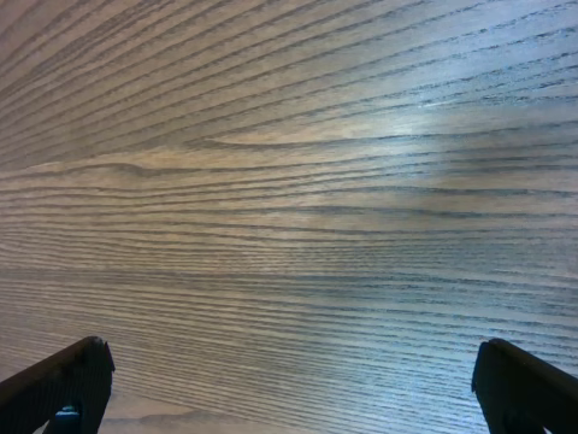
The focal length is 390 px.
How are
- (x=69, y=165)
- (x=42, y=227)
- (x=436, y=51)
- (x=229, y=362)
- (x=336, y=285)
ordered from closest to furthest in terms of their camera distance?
(x=436, y=51), (x=336, y=285), (x=229, y=362), (x=69, y=165), (x=42, y=227)

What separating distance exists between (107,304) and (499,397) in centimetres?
24.3

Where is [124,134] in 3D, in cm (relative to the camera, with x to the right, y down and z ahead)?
(-9.5, -4.8, 22.7)

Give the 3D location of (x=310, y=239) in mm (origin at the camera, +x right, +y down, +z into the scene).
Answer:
(10, 11, 192)

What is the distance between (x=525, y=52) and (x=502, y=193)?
5.3 cm

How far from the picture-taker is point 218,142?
0.203m

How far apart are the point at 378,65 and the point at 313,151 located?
46 millimetres

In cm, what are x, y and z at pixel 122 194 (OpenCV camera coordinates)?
(-10.1, -1.4, 23.7)

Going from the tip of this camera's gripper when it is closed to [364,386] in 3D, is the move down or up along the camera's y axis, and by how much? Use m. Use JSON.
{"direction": "down", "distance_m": 0.050}

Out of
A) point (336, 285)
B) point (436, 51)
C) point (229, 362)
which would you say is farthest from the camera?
point (229, 362)

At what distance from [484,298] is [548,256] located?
0.030m

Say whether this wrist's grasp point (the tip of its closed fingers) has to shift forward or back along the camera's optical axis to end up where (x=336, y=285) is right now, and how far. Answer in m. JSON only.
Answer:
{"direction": "forward", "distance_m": 0.096}

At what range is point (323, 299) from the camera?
0.195 meters

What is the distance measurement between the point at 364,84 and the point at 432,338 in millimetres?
117

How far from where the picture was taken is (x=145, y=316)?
249mm

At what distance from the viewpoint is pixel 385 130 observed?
168 millimetres

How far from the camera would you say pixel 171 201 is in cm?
22.2

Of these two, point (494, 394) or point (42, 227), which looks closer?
point (494, 394)

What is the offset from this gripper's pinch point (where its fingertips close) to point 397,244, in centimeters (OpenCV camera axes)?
(4.8, -2.2, 8.0)

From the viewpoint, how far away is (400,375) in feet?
0.610

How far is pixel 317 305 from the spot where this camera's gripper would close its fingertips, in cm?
10.4

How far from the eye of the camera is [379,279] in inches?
7.13

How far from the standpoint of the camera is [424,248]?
0.559 ft

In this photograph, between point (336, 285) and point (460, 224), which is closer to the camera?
point (460, 224)

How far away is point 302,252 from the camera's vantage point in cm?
19.5

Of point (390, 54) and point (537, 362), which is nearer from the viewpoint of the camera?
point (537, 362)

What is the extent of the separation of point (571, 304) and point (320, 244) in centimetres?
10.5
